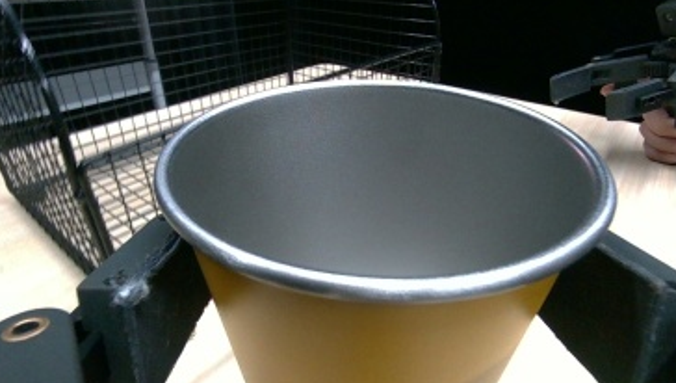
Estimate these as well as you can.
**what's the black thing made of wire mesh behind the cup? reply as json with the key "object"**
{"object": "wire basket"}

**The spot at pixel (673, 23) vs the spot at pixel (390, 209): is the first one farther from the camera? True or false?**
True.

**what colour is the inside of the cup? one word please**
grey

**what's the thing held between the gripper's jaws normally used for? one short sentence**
it's normally used for holding drinks.

